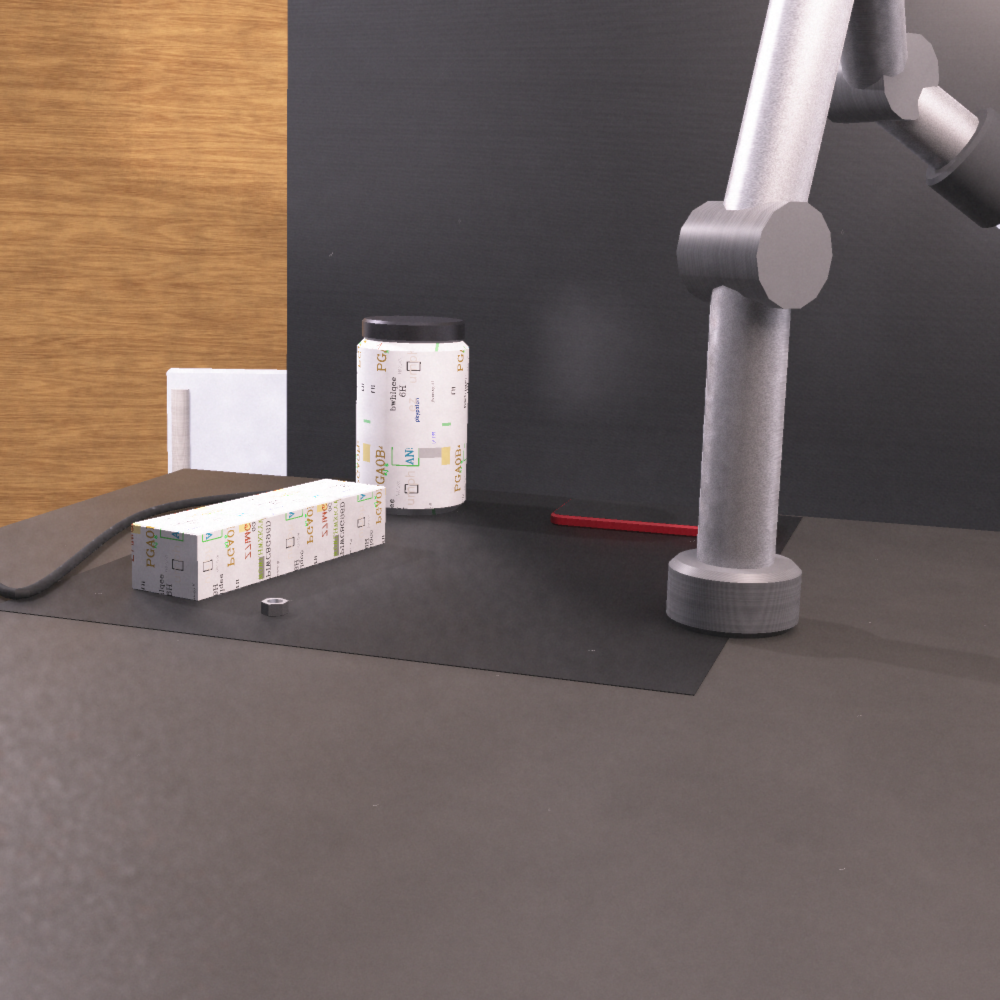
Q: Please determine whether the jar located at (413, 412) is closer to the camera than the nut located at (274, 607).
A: no
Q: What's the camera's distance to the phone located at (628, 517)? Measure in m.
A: roughly 1.05 m
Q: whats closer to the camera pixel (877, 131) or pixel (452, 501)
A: pixel (452, 501)
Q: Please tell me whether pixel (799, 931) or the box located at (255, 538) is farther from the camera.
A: the box located at (255, 538)
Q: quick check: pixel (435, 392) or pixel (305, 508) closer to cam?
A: pixel (305, 508)
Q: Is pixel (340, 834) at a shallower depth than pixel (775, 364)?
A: yes
